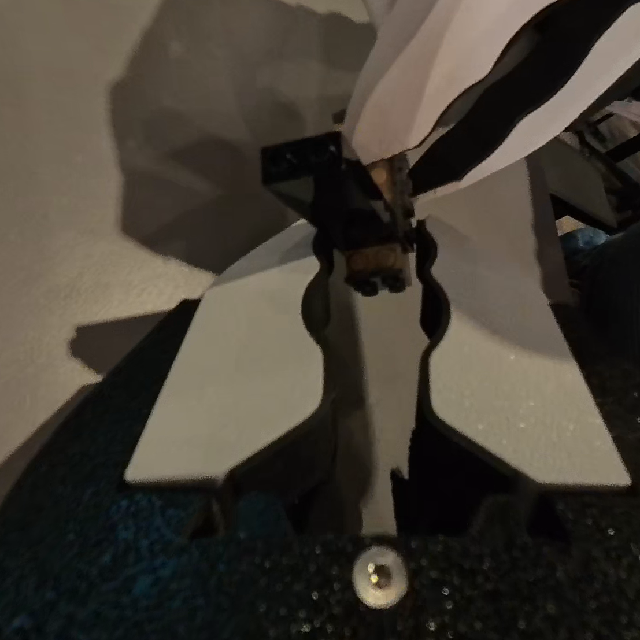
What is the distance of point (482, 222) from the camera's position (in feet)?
0.776

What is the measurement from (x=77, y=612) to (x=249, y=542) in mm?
19

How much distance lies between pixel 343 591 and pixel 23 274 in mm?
104

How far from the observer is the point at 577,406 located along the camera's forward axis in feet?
0.235

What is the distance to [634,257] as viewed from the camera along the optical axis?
285 millimetres

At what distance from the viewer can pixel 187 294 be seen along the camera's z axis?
0.452 feet

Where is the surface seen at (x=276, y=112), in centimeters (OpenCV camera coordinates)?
(-1.7, -8.3, 17.7)

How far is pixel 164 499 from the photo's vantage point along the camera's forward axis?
0.067 metres

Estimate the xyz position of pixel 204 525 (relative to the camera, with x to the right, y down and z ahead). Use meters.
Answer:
(-0.014, 0.026, 0.068)

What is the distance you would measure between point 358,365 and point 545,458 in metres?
0.100

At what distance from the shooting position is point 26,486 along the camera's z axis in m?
0.071

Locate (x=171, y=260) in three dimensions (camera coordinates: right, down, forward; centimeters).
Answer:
(-4.1, -1.8, 13.8)

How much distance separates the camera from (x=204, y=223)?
0.482ft

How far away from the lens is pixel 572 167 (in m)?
0.472

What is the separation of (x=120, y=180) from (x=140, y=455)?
9.2 centimetres

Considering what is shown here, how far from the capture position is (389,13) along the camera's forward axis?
10.4 cm
